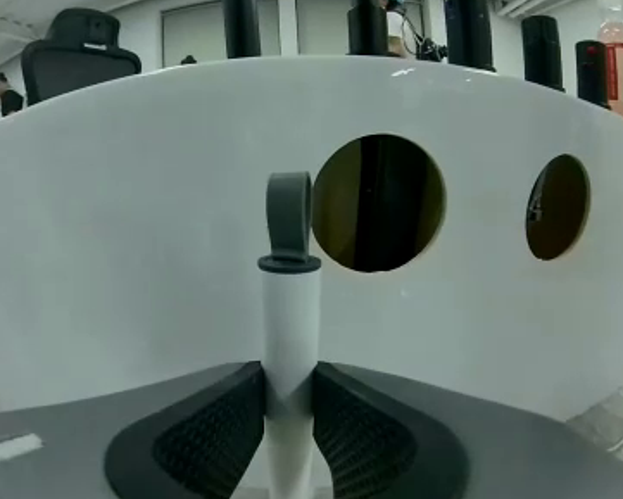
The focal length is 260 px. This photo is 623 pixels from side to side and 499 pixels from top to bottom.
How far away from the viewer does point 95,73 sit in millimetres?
662

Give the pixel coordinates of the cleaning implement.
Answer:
(290, 304)

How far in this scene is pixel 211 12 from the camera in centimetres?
231.4

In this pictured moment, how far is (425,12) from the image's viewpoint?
232.7cm

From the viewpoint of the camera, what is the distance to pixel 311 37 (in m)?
2.504

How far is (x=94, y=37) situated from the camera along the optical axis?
1.932ft

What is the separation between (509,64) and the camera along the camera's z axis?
96.65 inches

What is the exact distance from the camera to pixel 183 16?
2.286 meters

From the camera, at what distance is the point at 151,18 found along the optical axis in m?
2.171
